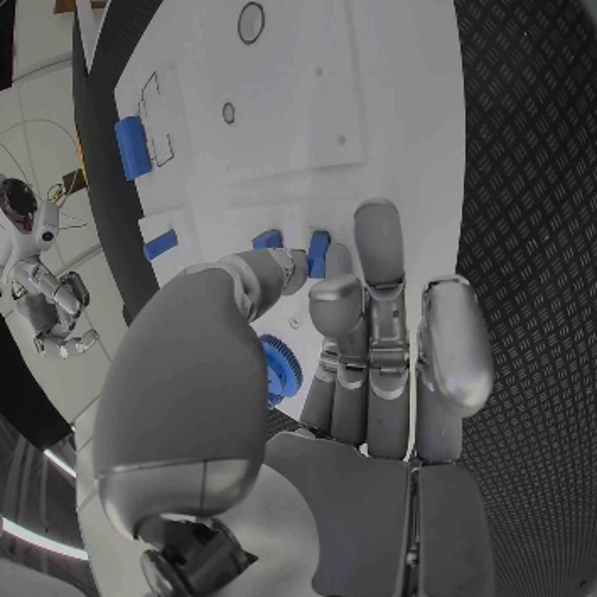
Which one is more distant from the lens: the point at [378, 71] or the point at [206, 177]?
the point at [206, 177]

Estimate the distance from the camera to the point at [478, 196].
3.5 inches

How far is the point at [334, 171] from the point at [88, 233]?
66.0 inches

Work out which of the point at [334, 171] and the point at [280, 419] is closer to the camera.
the point at [334, 171]

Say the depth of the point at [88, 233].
42.2 inches

